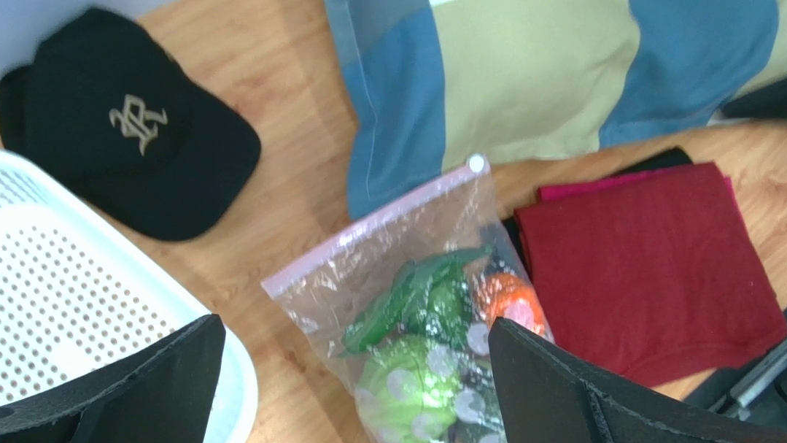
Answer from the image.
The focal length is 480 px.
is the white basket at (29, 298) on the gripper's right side No
